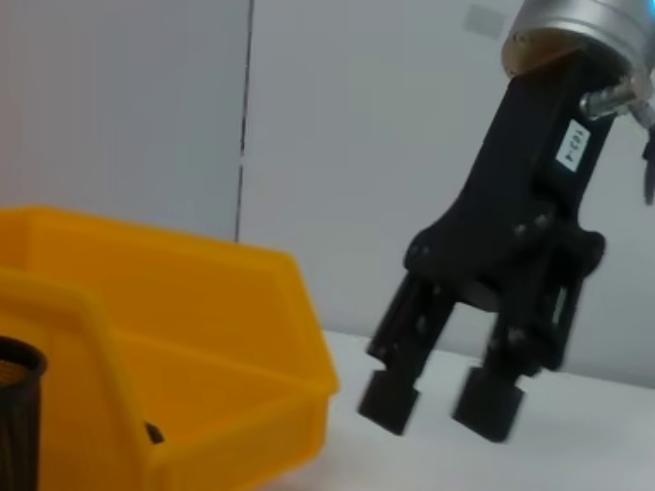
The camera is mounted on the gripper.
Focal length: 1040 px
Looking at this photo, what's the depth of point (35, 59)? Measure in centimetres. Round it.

63

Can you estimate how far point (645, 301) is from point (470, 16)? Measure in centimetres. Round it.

26

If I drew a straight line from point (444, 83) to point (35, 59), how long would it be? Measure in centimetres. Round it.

33

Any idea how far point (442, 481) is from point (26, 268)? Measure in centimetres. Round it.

26

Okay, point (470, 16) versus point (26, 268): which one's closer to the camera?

point (26, 268)

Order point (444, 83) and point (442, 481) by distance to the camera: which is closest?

point (442, 481)

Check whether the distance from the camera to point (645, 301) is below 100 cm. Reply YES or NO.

YES

